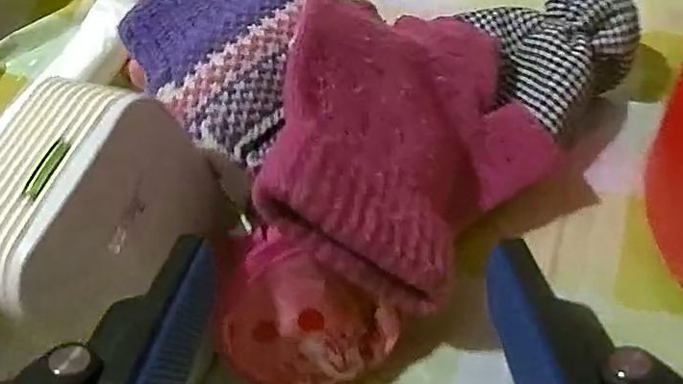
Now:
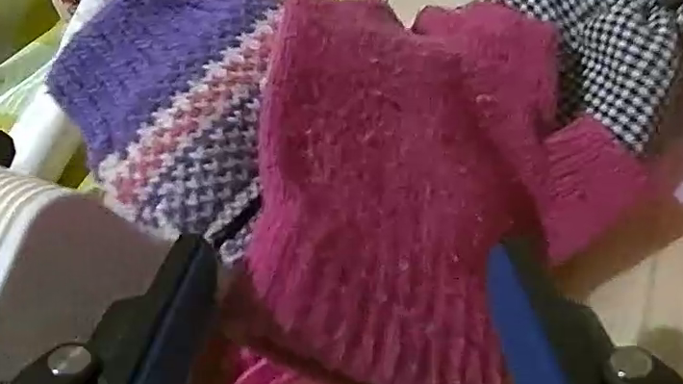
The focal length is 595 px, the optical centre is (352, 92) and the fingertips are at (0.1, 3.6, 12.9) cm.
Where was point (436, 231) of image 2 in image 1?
[401, 159]
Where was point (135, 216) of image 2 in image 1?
[183, 129]
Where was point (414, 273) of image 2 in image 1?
[385, 181]
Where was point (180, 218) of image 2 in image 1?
[220, 131]
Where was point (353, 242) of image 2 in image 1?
[346, 152]
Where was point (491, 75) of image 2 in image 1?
[448, 64]
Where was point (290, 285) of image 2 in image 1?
[306, 168]
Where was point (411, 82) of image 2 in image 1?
[391, 57]
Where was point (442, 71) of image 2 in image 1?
[414, 55]
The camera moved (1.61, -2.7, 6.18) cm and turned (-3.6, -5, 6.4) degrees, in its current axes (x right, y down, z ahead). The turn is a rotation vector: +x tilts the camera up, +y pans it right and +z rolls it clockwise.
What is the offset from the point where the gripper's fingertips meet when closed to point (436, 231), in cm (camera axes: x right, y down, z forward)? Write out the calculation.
In image 1: (401, 159)
Lens distortion: small
Corrected for the turn = (401, 159) rotated by (3.6, 5, -6.4) degrees = (458, 113)
Shift in y = 113 - 231 = -118 px
Pixels from centre = 113 - 92 = 21 px
Depth = (focal length * move down - pixels from centre * move ahead) / shift = (595 * (-2.7) - 21 * 6.18) / (-118) = (-1606.5 - 129.78) / (-118) = -1736.28 / (-118) = 14.7 cm
Right of the camera ~ 2.1 cm
Down from the camera ~ 3.6 cm
Offset = (right, down, depth) - fingertips = (2.1, 3.6, 14.7) - (0.1, 3.6, 12.9) = (2.0, 0.0, 1.8) cm
Between the fingers? no
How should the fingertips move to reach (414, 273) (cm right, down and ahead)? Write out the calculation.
In image 1: (385, 181)
Lens distortion: small
Corrected for the turn = (385, 181) rotated by (3.6, 5, -6.4) degrees = (445, 137)
Shift in y = 137 - 273 = -136 px
Pixels from centre = 137 - 92 = 45 px
Depth = (focal length * move down - pixels from centre * move ahead) / shift = (595 * (-2.7) - 45 * 6.18) / (-136) = (-1606.5 - 278.1) / (-136) = -1884.6 / (-136) = 13.9 cm
Right of the camera ~ 1.5 cm
Down from the camera ~ 4.4 cm
Offset = (right, down, depth) - fingertips = (1.5, 4.4, 13.9) - (0.1, 3.6, 12.9) = (1.4, 0.8, 1.0) cm
Between the fingers? maybe
